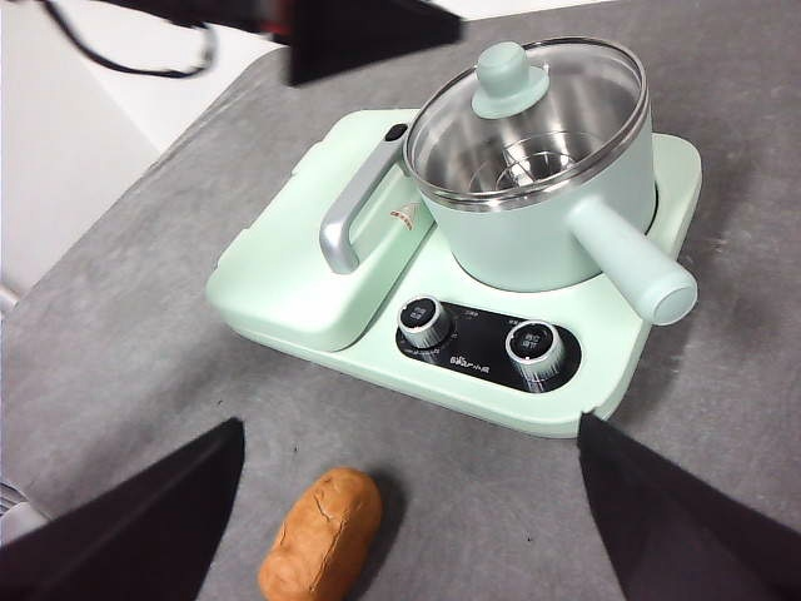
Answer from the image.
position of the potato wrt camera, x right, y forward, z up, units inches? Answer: (-2.2, 13.4, -6.1)
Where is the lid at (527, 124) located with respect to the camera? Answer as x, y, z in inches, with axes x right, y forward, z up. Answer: (3.0, 14.4, 4.4)
